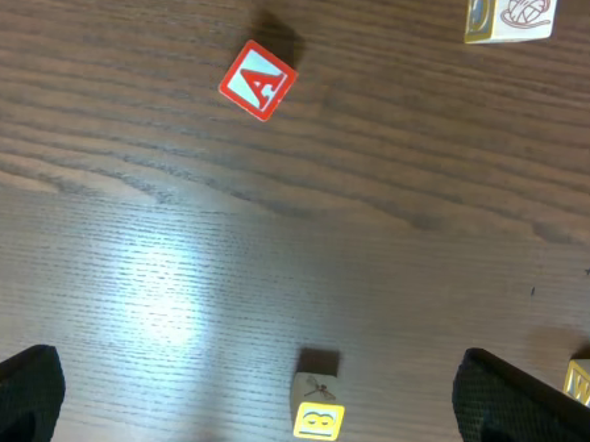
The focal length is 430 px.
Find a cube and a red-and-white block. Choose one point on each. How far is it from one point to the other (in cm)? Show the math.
Cube: pixel (318, 405), depth ≈ 27.5 cm
Red-and-white block: pixel (258, 79), depth ≈ 21.4 cm
Offset in the image plane ≈ 19.5 cm
Depth offset = 27.5 − 21.4 = 6.1 cm
Straight-line distance = √(offset in the image plane² + depth offset²) = √(19.5² + 6.1²) = 20.4 cm
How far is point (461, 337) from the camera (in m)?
0.298
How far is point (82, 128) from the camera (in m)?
0.250
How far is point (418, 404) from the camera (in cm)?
31.6
